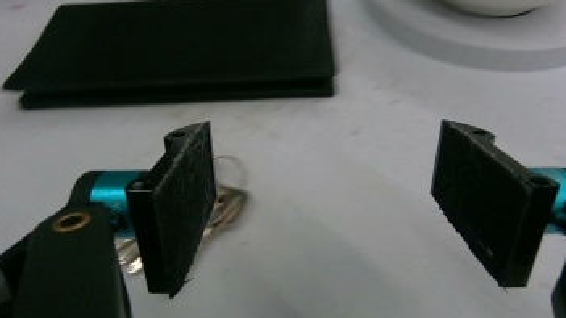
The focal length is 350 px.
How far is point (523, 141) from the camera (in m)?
0.176
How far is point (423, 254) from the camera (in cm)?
14.2
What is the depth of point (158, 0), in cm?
23.9
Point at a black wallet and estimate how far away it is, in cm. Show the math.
Pixel: (236, 47)
Endpoints: (28, 55), (329, 43)
Apparent size = √((329 − 28)² + (55 − 43)²) = 301 px
True size ≈ 18.0 cm
Distance = focal length × true size / apparent size = 350 × 18.0 / 301 = 20.9 cm
